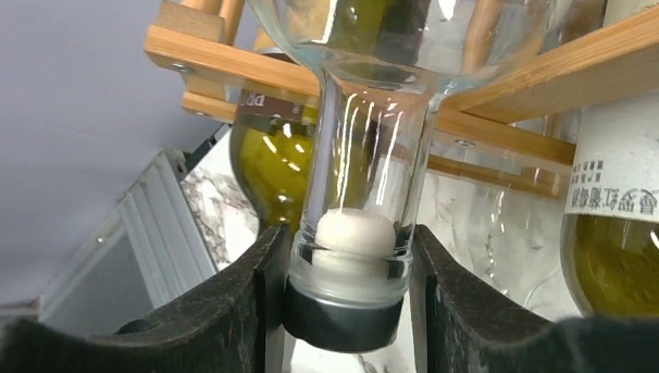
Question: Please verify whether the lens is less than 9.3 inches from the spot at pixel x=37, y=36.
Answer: No

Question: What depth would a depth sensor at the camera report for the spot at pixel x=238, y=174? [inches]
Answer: 8.7

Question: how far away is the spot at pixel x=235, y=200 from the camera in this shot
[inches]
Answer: 18.1

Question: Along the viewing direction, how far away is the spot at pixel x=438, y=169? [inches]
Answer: 10.8

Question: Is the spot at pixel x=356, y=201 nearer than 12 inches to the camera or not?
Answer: Yes

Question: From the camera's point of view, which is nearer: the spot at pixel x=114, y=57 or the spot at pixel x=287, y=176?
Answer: spot at pixel x=287, y=176

